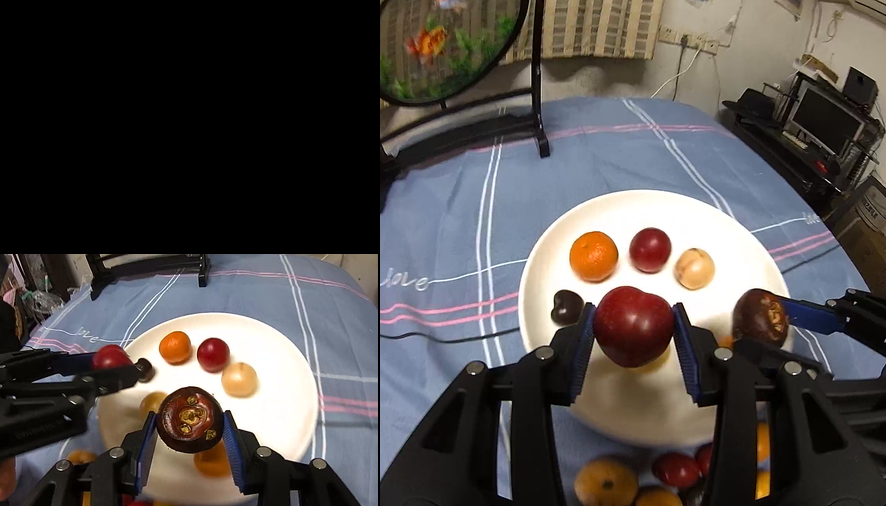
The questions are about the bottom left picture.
Q1. Let me know whether the dark purple mangosteen located at (x=190, y=418) exceeds 2.5 centimeters in width.
a. No
b. Yes
A1. b. Yes

Q2. Now determine: the plate located at (x=287, y=357) or the dark purple mangosteen located at (x=190, y=418), which is farther from the camera?
a. the dark purple mangosteen
b. the plate
A2. b. the plate

